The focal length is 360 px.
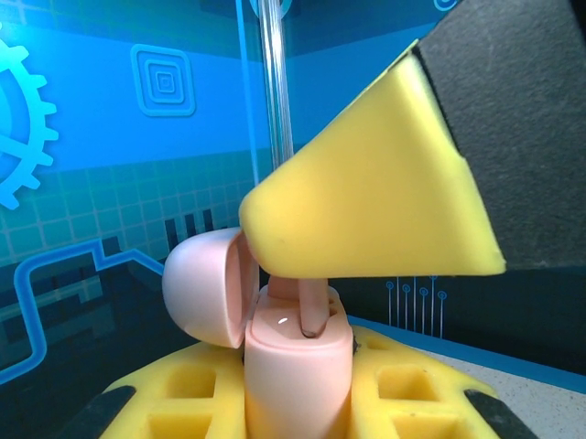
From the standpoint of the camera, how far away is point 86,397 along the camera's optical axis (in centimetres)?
54.5

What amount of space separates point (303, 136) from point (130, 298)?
497 millimetres

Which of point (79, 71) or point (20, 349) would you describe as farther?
point (79, 71)

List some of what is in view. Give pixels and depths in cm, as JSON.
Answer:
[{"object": "pale pink earbud", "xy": [310, 306], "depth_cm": 6.4}, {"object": "pale pink charging case", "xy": [298, 375], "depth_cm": 5.7}]

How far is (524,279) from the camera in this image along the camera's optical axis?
2.018 ft

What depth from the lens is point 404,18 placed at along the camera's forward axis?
2.088ft

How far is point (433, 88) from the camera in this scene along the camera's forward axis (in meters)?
0.050

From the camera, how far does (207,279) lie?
0.199 feet

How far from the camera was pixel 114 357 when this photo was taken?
579 mm

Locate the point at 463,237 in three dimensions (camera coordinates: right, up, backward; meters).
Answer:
(0.024, -0.003, -0.051)

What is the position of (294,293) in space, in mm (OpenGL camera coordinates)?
(0, -15, -72)

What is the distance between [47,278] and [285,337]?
1.833 feet

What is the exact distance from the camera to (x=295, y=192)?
5.9 cm

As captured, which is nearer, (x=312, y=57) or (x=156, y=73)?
(x=156, y=73)

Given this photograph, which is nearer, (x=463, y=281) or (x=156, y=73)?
(x=156, y=73)

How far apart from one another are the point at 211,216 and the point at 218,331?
2.221ft

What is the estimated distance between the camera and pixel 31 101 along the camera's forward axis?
47.1cm

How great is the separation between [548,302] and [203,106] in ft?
2.340
